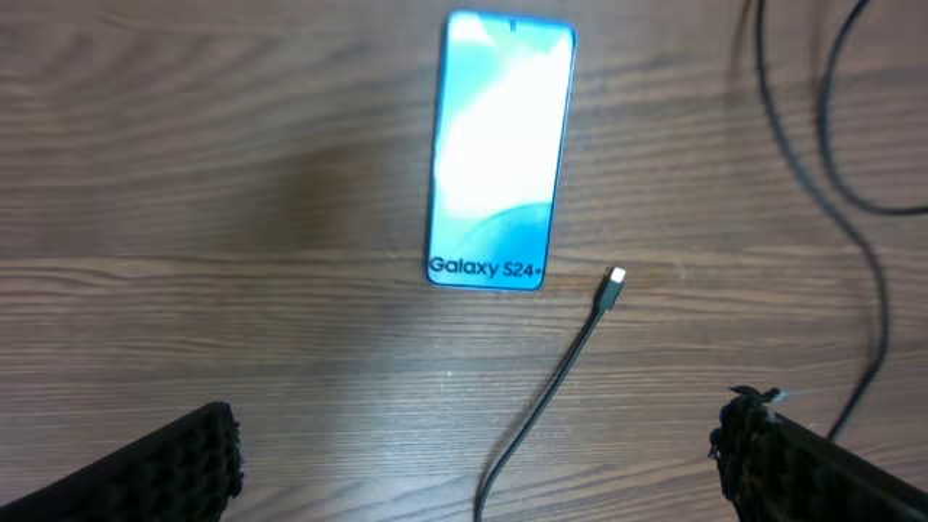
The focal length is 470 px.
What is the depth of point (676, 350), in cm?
33.3
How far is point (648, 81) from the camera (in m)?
0.286
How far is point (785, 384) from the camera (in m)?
0.351
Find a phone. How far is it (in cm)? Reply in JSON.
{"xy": [508, 52], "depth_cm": 26.4}
